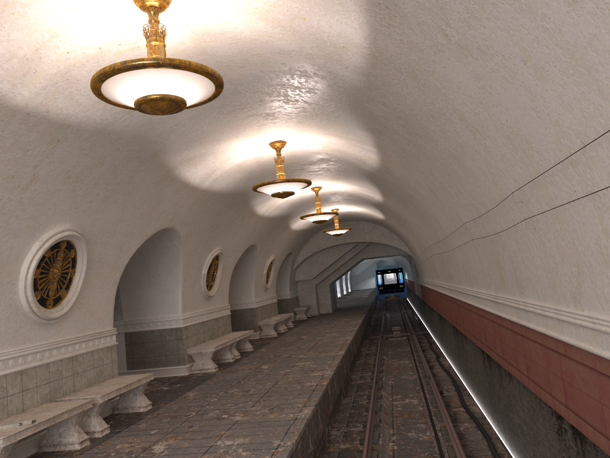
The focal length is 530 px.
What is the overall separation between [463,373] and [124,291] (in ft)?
25.3

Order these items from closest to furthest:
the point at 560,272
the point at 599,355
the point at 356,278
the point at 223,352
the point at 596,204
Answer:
1. the point at 596,204
2. the point at 599,355
3. the point at 560,272
4. the point at 223,352
5. the point at 356,278

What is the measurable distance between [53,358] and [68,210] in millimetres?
1894

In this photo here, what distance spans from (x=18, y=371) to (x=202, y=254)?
19.2 ft

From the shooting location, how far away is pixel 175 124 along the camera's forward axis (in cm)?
687

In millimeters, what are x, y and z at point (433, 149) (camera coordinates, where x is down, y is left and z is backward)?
(-895, -1456, -5991)

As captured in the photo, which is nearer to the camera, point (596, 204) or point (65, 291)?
point (596, 204)

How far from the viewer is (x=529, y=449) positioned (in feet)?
20.5

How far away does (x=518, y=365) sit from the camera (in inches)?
229

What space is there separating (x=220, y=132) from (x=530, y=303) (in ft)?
16.0

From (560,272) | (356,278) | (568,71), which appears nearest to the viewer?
(568,71)

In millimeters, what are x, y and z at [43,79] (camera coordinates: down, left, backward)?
(-1344, 2342, -4737)

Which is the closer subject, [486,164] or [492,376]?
[486,164]

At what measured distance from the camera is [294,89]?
633 cm

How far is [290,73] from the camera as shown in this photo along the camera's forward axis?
228 inches

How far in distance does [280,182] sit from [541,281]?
478cm

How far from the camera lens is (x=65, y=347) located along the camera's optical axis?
6.97 m

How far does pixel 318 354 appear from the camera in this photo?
11694 millimetres

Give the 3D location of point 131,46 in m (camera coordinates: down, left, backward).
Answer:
(-1.68, 1.60, -4.89)

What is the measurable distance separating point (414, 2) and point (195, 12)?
208 centimetres

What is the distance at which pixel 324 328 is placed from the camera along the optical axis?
1754cm

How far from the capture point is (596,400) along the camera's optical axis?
359 cm

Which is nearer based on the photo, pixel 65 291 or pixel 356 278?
pixel 65 291
